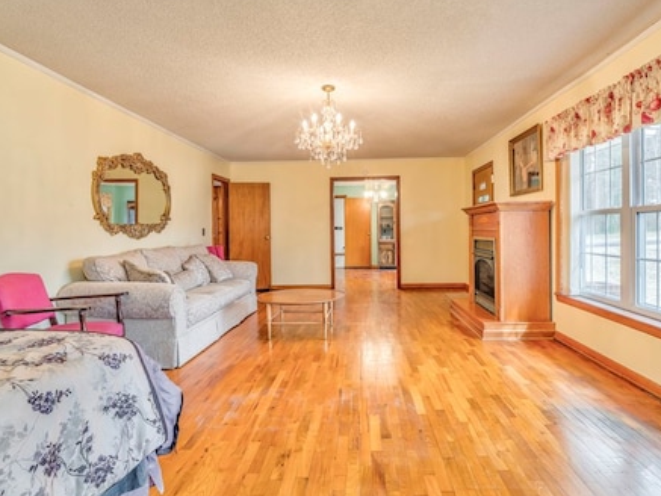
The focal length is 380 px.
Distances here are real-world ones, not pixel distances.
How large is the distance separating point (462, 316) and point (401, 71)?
113 inches

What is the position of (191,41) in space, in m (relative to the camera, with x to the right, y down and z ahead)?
(-0.92, -1.40, 2.57)

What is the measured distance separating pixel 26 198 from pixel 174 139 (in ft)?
7.93

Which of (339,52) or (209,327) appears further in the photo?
(209,327)

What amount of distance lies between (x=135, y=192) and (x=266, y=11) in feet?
9.83

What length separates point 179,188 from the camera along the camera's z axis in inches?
213

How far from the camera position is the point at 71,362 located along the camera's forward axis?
1.33m

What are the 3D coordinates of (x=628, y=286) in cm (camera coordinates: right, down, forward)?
(232, 29, 280)

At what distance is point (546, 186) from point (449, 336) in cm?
188

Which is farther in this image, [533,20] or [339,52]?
[339,52]

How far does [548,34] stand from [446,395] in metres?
2.50

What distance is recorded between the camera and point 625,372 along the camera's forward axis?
2.67m

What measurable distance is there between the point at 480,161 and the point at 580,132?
9.79 feet

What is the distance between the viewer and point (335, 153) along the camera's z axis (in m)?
3.77

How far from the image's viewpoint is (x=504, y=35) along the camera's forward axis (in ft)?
7.82

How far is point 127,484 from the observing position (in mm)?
1390

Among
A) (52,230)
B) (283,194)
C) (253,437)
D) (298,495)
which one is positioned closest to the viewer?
(298,495)

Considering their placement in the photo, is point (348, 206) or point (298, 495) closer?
point (298, 495)

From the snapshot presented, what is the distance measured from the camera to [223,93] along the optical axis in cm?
353

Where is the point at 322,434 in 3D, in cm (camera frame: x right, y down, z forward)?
(-3, 101, 214)

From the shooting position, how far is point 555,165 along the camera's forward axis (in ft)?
11.9

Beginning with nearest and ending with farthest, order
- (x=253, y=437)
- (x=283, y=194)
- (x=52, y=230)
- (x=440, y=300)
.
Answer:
(x=253, y=437)
(x=52, y=230)
(x=440, y=300)
(x=283, y=194)

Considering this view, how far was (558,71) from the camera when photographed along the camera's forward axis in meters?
2.97
